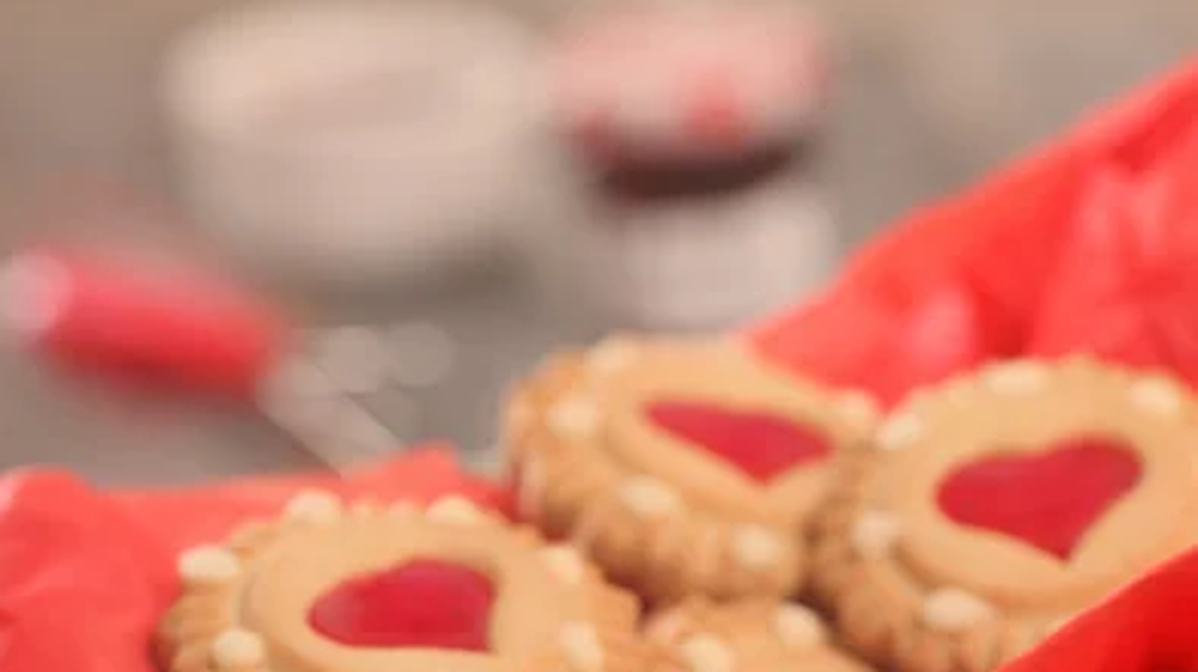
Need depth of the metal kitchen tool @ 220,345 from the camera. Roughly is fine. 94 cm
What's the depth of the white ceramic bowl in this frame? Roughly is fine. 98 cm
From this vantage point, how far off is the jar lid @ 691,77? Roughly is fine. 98 cm
